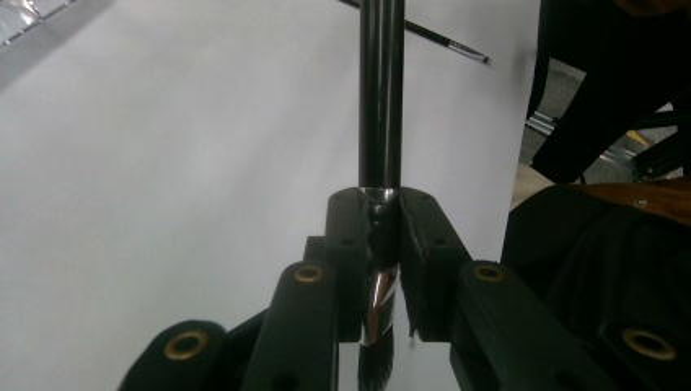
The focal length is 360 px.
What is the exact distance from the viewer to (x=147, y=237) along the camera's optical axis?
168 mm

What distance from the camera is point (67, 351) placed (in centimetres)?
14.1

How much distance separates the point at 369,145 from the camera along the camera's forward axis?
8.4 centimetres

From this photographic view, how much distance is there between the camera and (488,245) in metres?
0.205

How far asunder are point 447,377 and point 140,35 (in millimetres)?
266

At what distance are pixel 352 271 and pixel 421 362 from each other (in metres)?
0.120

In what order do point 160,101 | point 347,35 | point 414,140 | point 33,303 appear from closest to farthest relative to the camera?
point 33,303, point 160,101, point 414,140, point 347,35

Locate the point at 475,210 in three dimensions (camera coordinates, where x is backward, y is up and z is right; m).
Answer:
(-0.215, -0.009, 0.079)

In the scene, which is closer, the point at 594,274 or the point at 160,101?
the point at 160,101

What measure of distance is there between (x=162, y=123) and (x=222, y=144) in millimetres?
35

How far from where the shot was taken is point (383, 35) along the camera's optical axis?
0.261 ft

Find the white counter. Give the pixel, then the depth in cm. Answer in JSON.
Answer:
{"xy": [163, 163], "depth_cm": 18.7}

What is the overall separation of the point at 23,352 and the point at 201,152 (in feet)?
0.369

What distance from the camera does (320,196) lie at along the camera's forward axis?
0.198 m

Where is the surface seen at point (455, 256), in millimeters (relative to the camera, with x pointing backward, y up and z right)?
(-66, -11, 21)

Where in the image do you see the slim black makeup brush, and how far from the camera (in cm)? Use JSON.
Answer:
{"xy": [380, 98], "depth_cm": 8.2}

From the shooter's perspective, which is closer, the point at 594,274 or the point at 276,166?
the point at 276,166

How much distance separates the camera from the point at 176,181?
0.184m

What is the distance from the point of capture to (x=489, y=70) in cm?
28.2
